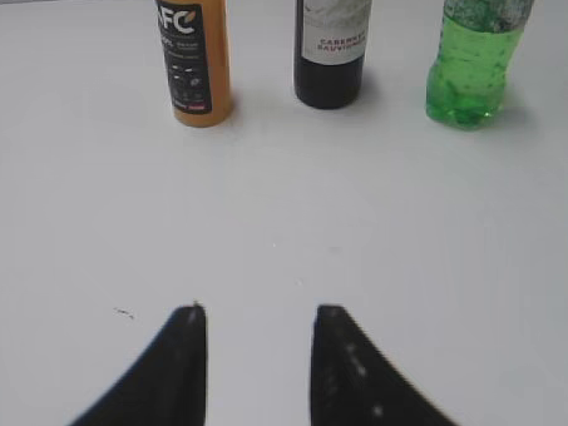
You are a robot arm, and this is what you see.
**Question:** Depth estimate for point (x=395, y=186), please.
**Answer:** 48.9 centimetres

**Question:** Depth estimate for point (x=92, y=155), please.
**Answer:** 49.8 centimetres

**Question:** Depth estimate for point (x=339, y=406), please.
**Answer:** 9.4 centimetres

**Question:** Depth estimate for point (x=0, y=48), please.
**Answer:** 58.8 centimetres

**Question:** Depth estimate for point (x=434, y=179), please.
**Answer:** 49.5 centimetres

